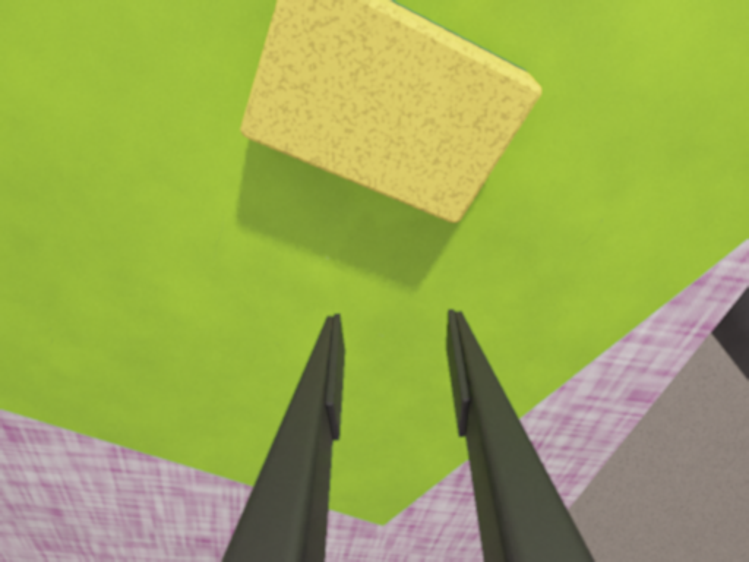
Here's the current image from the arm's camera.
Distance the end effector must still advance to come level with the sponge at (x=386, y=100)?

~78 mm

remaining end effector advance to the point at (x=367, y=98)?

~78 mm

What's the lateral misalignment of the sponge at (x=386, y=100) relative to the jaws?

2 mm to the left

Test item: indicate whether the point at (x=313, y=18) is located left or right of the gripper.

Left

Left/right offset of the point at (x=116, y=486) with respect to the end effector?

216 mm to the left

